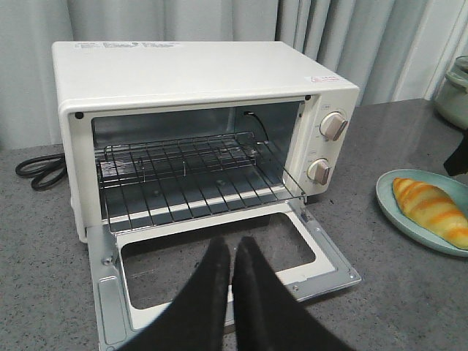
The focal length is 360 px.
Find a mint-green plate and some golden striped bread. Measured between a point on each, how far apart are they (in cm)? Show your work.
Mint-green plate: at (455, 189), depth ≈ 62.8 cm
Golden striped bread: at (421, 201), depth ≈ 56.3 cm
Gap in the image plane ≈ 9.4 cm
Depth gap = 62.8 - 56.3 = 6.5 cm
Straight-line distance = √(gap in the image plane² + depth gap²) = √(9.4² + 6.5²) = 11.4 cm
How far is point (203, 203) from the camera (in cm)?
48.4
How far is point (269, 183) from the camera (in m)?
0.55
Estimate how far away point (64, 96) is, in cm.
34.7
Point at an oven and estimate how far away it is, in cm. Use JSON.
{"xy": [197, 142], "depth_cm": 60.7}
